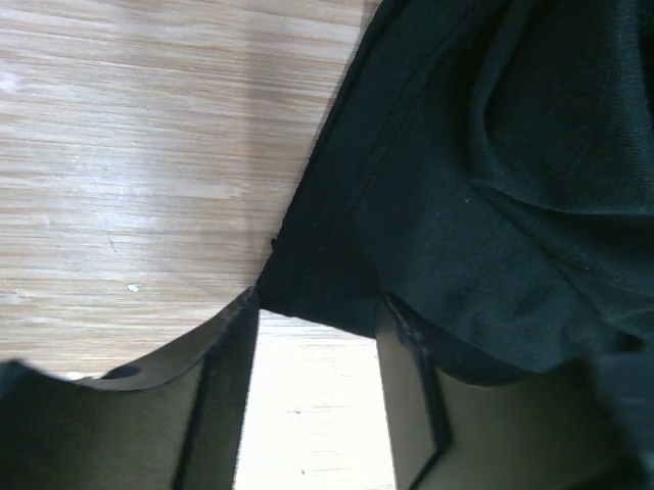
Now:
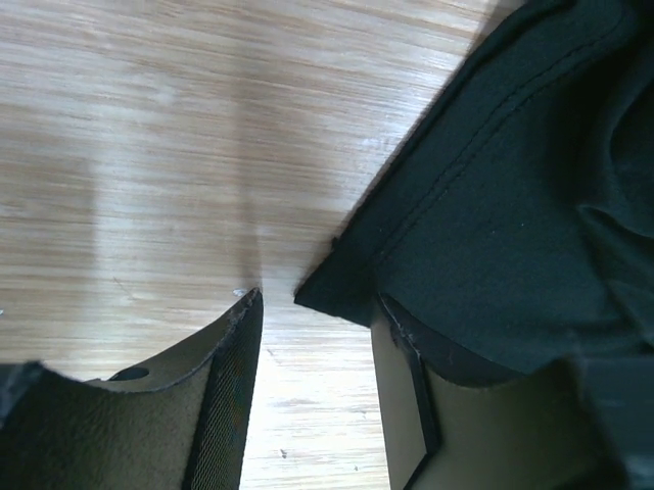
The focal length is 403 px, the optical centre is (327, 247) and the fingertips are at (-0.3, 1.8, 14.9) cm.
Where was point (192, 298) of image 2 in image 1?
[85, 295]
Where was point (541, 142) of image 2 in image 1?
[443, 116]
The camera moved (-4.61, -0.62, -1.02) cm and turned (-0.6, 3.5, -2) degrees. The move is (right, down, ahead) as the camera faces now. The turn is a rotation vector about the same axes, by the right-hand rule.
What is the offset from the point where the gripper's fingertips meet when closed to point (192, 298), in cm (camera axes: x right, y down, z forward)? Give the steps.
Match in image 1: (85, 295)
Lens distortion: small
With the camera's turn undone = (85, 295) rotated by (0.6, -3.5, 2) degrees = (49, 283)
Parallax in x = 49 - 192 = -143 px
Pixels from centre = 49 - 327 = -278 px
Depth = (focal length * move right - pixels from centre * move ahead) / parallax = (403 * (-4.61) - (-278) * (-1.02)) / (-143) = (-1857.83 - 283.56) / (-143) = -2141.39 / (-143) = 15.0 cm
Right of the camera = (x - centre x) * depth / focal length = (192 - 327) * 15.0 / 403 = -5.0 cm
Down from the camera = (y - centre y) * depth / focal length = (298 - 247) * 15.0 / 403 = 1.9 cm
Offset = (right, down, depth) - fingertips = (-5.0, 1.9, 15.0) - (-0.3, 1.8, 14.9) = (-4.7, 0.1, 0.1) cm
Is that point where the fingertips would close? maybe
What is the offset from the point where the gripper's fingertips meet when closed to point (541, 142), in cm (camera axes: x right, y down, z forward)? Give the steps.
Match in image 1: (443, 116)
Lens distortion: small
With the camera's turn undone = (443, 116) rotated by (0.6, -3.5, 2) degrees = (422, 117)
Parallax in x = 422 - 541 = -119 px
Pixels from centre = 422 - 327 = 95 px
Depth = (focal length * move right - pixels from centre * move ahead) / parallax = (403 * (-4.61) - 95 * (-1.02)) / (-119) = (-1857.83 - (-96.9)) / (-119) = -1760.93 / (-119) = 14.8 cm
Right of the camera = (x - centre x) * depth / focal length = (541 - 327) * 14.8 / 403 = 7.9 cm
Down from the camera = (y - centre y) * depth / focal length = (142 - 247) * 14.8 / 403 = -3.9 cm
Offset = (right, down, depth) - fingertips = (7.9, -3.9, 14.8) - (-0.3, 1.8, 14.9) = (8.2, -5.7, -0.1) cm
Is that point where the fingertips would close? no
